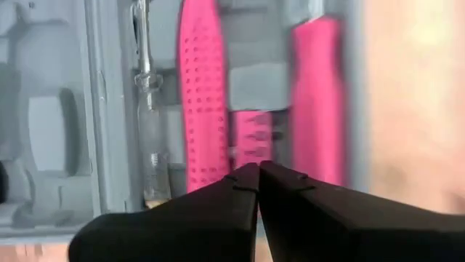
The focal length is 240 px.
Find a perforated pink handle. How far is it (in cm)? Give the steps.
Position in the image: (200, 37)
Edges: (182, 96), (224, 93)
Apparent size = √((224 - 182)² + (96 - 93)²) = 42 px
True size ≈ 2.0 cm
Depth = focal length × true size / apparent size = 240 × 2.0 / 42 = 11.4 cm
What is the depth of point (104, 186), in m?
0.123
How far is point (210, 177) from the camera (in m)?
0.110
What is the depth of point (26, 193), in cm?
13.5
